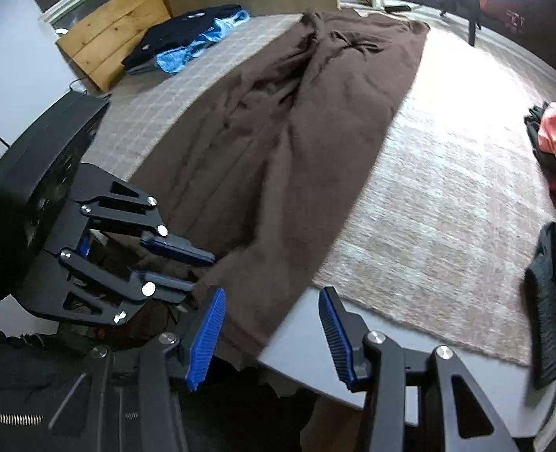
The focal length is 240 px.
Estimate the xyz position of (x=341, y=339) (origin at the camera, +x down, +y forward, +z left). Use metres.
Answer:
(0.040, 0.079, -0.023)

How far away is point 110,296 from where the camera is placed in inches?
4.76

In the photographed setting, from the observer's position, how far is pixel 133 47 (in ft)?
1.58

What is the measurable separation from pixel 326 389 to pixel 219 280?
0.12m

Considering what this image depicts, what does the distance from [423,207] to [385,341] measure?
16.4 cm

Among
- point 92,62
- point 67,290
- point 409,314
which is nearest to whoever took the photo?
point 67,290

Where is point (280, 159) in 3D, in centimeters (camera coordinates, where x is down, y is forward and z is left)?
(-6.0, 21.3, -0.3)

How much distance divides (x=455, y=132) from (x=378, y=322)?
0.23 meters

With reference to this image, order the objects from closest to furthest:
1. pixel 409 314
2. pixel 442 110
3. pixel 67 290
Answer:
pixel 67 290 < pixel 409 314 < pixel 442 110

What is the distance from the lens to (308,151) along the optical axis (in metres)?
0.21

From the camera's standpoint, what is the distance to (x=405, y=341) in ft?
0.50

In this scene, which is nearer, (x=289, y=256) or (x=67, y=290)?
(x=67, y=290)

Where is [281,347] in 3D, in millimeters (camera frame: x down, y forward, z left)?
(95, 174, -4)

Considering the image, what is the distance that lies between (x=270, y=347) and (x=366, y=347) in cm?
12.3

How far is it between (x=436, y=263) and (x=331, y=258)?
0.09 m

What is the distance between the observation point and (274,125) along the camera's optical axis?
0.792 ft

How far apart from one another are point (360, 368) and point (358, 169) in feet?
0.58

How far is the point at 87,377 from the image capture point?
0.05 metres

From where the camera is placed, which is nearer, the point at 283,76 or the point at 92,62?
the point at 283,76

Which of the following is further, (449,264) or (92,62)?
(92,62)

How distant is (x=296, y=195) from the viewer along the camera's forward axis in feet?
0.67

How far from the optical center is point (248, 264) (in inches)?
7.40

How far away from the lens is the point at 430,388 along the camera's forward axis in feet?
0.18
